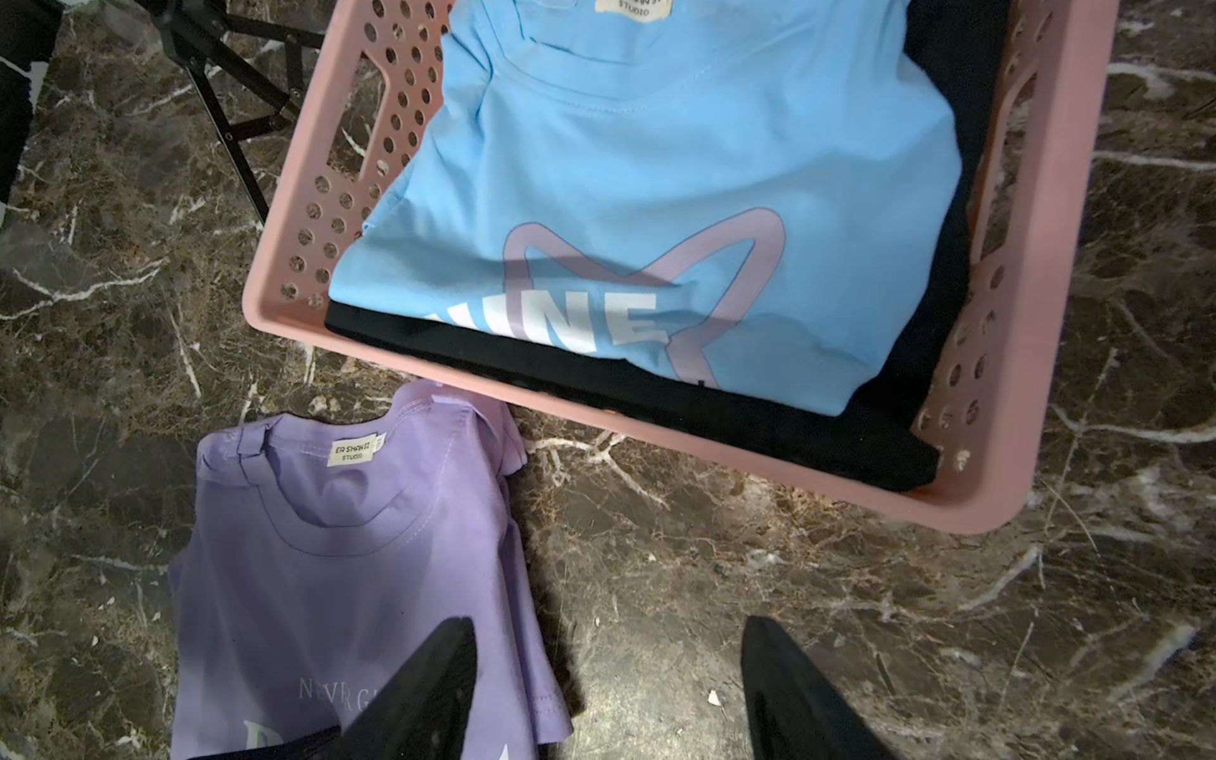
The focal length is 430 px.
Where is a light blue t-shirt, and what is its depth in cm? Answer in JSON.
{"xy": [673, 194], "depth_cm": 20.1}
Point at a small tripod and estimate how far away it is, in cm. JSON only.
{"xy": [204, 49], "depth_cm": 27.8}
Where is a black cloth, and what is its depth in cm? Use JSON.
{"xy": [863, 444], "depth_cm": 14.4}
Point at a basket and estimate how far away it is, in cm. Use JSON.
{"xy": [981, 418], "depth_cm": 13.6}
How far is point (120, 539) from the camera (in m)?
0.341
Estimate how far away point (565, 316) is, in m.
0.174
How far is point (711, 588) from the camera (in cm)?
21.9
